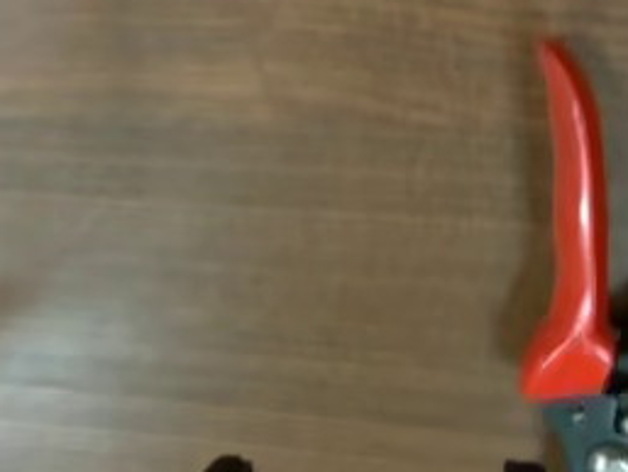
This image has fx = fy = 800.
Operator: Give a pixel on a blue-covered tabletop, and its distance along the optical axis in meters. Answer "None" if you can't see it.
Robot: None
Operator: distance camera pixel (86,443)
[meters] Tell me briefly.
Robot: About 0.248 m from the camera.
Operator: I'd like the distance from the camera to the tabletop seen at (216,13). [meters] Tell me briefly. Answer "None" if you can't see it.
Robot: Depth: 0.185 m.
